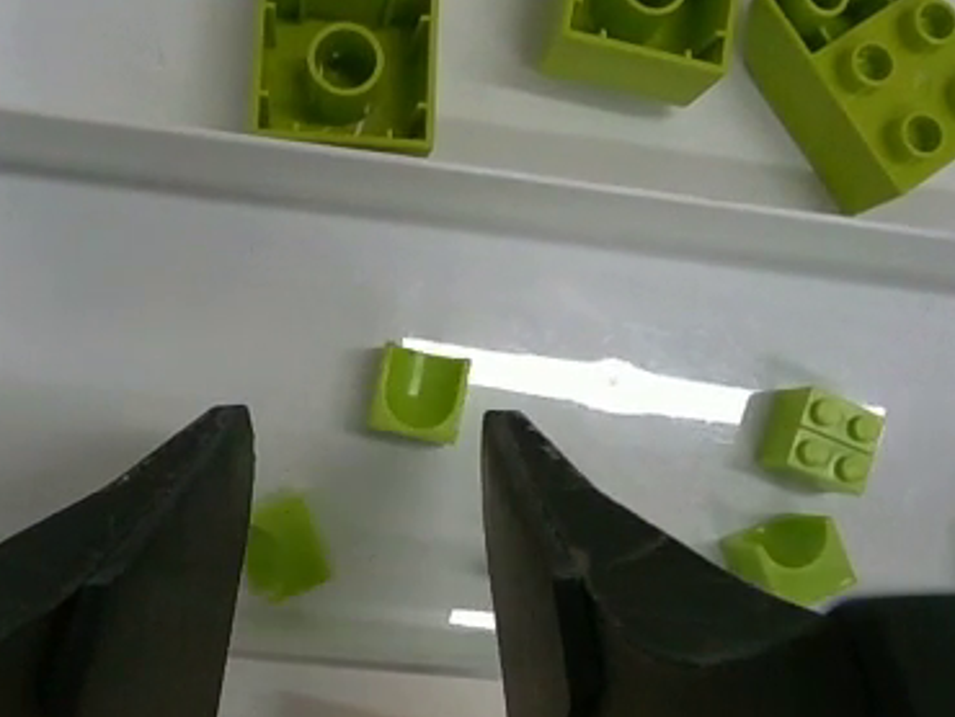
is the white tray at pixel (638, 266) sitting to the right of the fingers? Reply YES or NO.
YES
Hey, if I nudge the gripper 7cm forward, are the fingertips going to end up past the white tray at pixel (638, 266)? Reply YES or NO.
YES
